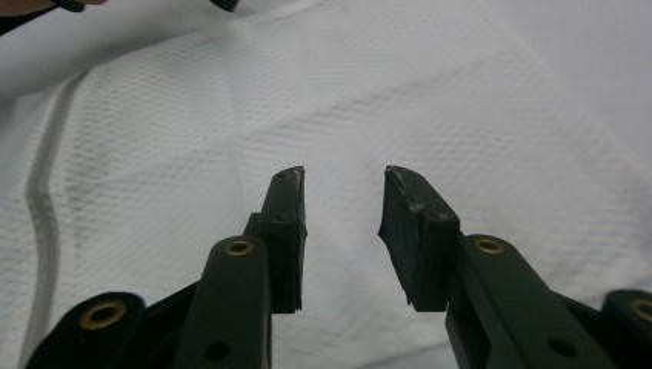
Give me the range from the camera to the point at (432, 248). A rough figure will do. Don't use digits. Answer: seventy-eight millimetres
What is the distance between the camera and the point at (265, 222)? A rough figure will do. Don't use digits. Answer: seventy-seven millimetres
Report the depth value at the point at (274, 206). A rough figure will do. Don't use digits. Answer: eighty-four millimetres
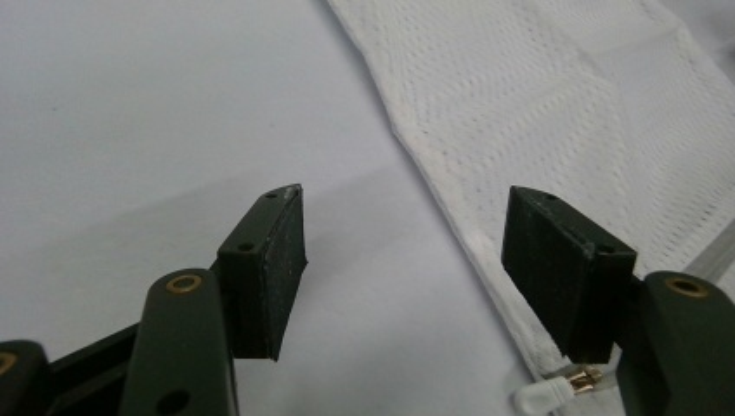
Give me the range from the camera to the point at (337, 39). A rough figure will do. Don't use digits. Answer: one hundred seventy-four millimetres
What is the distance between the camera and the point at (267, 61)? A rough figure will do. Don't use digits. Answer: one hundred fifty-seven millimetres
Report the depth value at the point at (598, 205). A rough figure will do. Don't use digits. Answer: one hundred eighty-six millimetres
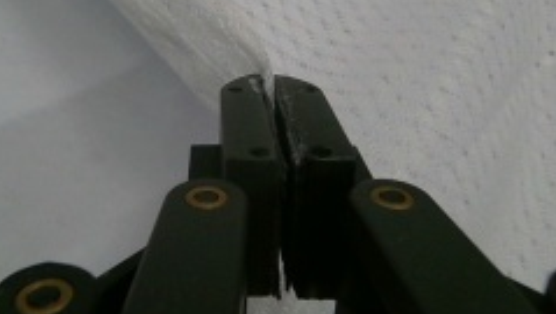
Give me the range from the camera to the point at (75, 205). A rough figure will do. Don't use digits. Answer: one hundred thirteen millimetres
What is the distance between the camera and the point at (245, 119)? A rough figure will do. Don't use digits. Answer: ninety-one millimetres
Report the depth value at the point at (22, 224). A rough figure will do. Don't use digits. Answer: one hundred seven millimetres
